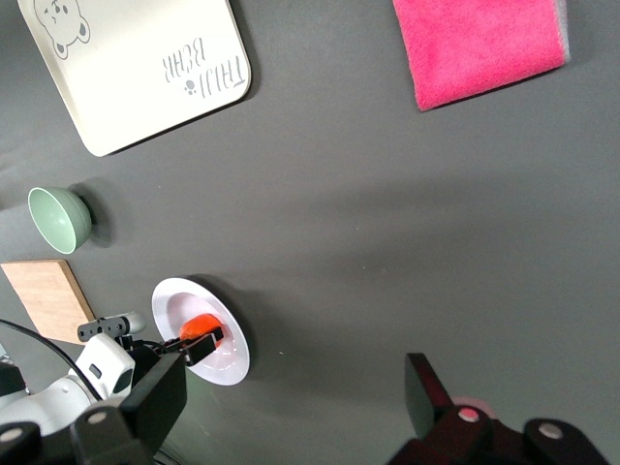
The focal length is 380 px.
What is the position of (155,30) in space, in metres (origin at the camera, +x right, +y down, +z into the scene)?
(-0.204, -0.262, 0.479)

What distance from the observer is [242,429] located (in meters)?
0.771

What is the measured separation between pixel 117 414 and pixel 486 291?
1.264 feet

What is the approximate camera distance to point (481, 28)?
0.988ft

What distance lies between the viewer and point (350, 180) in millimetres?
432

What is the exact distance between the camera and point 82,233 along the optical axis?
2.277 feet

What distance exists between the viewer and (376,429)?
57.5cm

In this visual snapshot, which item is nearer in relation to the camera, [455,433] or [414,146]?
[455,433]

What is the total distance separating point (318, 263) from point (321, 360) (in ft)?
0.568

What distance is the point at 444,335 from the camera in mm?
453

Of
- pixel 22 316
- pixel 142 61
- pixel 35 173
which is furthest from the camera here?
pixel 22 316

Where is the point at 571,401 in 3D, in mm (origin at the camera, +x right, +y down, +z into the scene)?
(283, 184, 408)

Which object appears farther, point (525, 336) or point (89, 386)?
point (89, 386)

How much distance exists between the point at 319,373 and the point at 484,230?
0.347m

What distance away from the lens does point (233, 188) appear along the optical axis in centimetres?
52.2

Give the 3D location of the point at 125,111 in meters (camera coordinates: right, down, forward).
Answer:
(-0.284, -0.184, 0.563)

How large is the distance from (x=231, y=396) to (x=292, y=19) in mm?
666

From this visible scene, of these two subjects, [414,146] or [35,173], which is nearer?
[414,146]

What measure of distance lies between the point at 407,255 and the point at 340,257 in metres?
0.088

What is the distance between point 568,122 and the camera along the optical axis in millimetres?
314

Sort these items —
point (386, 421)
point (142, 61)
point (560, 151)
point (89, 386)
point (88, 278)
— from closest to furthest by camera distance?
1. point (560, 151)
2. point (89, 386)
3. point (142, 61)
4. point (386, 421)
5. point (88, 278)

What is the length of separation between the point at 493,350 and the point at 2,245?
119.8 centimetres

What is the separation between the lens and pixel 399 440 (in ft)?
1.832
